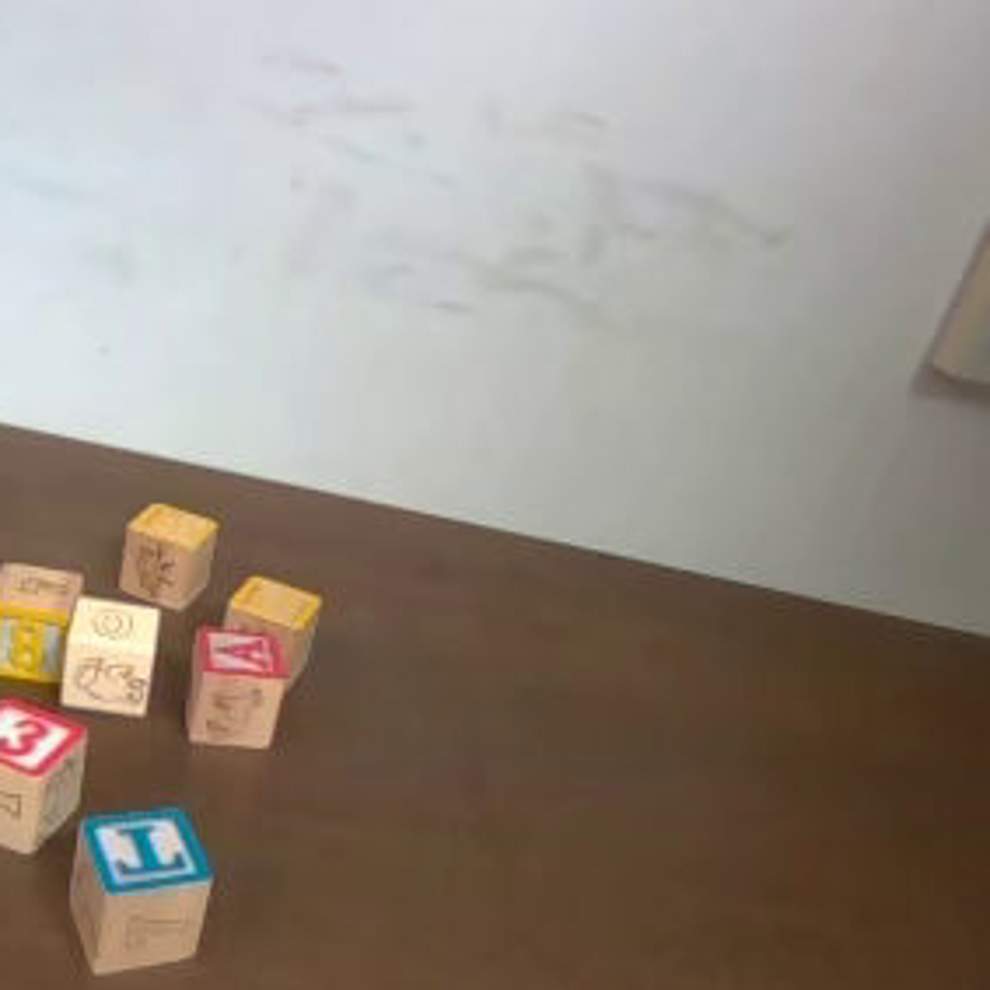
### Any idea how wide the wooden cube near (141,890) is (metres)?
0.041

